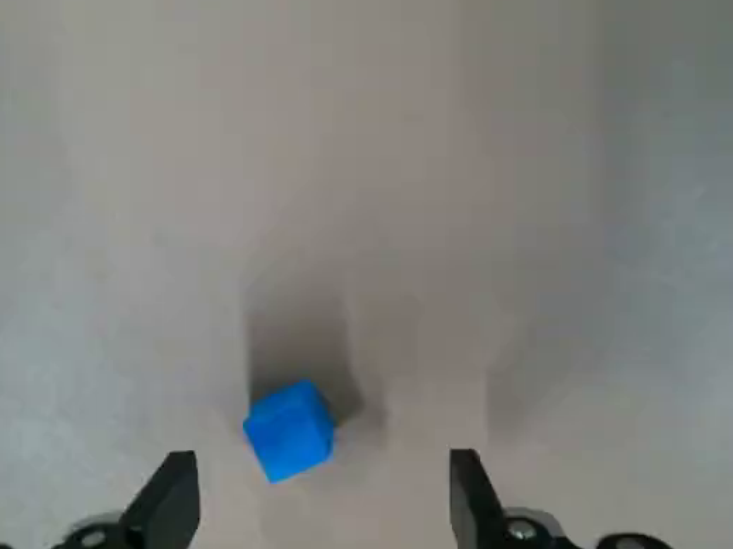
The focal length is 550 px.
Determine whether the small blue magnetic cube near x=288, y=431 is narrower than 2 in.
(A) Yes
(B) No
(A)

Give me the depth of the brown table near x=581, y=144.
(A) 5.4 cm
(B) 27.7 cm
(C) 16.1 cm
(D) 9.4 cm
(C)

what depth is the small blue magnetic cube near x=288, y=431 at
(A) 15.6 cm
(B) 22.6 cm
(A)

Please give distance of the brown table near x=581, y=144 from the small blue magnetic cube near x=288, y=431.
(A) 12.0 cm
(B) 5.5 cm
(A)

